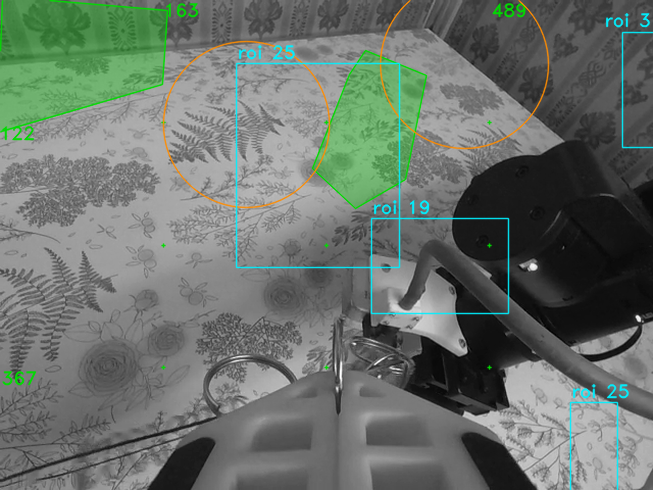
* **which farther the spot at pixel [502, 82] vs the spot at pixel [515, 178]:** The spot at pixel [502, 82].
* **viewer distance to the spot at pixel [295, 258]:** 392 millimeters.
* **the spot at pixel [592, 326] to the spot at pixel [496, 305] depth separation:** 83 millimeters.
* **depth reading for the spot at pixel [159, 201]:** 388 millimeters.
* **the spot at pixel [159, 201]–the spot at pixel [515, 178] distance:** 323 millimeters.
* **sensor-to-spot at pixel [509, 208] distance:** 188 millimeters.
